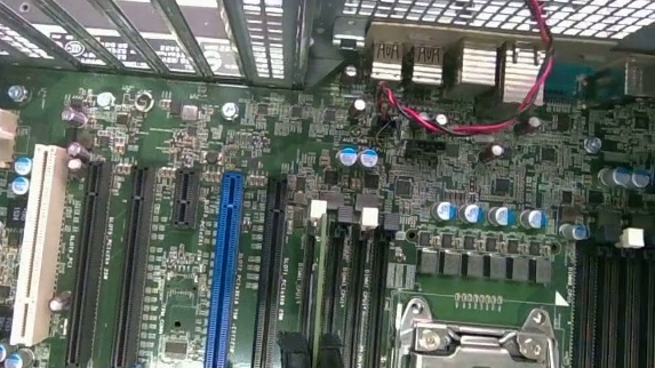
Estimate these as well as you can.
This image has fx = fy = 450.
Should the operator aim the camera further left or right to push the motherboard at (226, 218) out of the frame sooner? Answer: right
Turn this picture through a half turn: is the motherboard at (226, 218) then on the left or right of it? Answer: right
